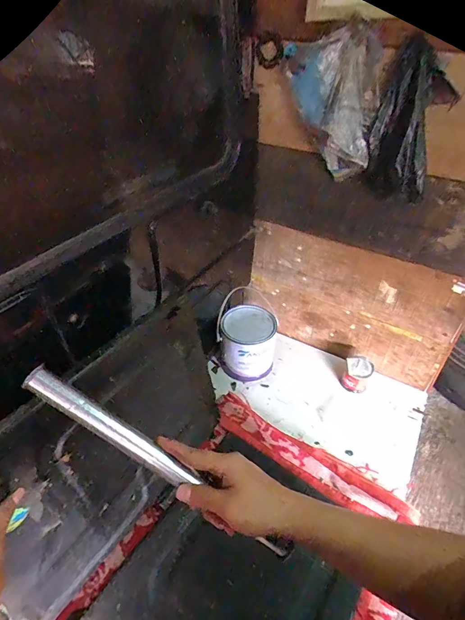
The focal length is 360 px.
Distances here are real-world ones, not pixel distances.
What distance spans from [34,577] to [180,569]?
235 mm

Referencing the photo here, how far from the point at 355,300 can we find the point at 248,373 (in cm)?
32.8

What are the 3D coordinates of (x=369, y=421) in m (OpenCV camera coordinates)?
(0.334, 0.271, 0.876)

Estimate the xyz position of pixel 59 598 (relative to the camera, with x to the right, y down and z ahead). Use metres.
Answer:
(-0.267, 0.446, 0.554)

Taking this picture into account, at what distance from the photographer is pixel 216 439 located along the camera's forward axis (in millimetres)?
818

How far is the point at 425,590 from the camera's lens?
0.351 metres

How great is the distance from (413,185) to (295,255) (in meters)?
0.330

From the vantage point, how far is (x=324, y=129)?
0.651 m

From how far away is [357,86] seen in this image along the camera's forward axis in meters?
0.605

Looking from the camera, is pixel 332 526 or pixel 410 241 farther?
pixel 410 241

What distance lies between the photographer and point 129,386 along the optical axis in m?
0.705

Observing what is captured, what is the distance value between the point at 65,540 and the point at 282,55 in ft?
2.901

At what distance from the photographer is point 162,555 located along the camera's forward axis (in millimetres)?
634

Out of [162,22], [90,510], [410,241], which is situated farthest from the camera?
[410,241]

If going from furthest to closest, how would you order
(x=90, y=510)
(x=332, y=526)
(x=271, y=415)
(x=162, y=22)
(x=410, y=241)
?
(x=271, y=415) → (x=410, y=241) → (x=162, y=22) → (x=90, y=510) → (x=332, y=526)

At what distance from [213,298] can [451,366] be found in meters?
1.137

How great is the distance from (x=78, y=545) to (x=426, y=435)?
4.803ft

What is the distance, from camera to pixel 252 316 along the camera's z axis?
0.944 metres

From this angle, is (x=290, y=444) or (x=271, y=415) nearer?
(x=290, y=444)

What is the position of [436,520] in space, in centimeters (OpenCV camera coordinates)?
(78.8, 81.2, 138.4)

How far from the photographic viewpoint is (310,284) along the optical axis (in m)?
0.939

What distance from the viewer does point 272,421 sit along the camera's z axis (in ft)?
2.909
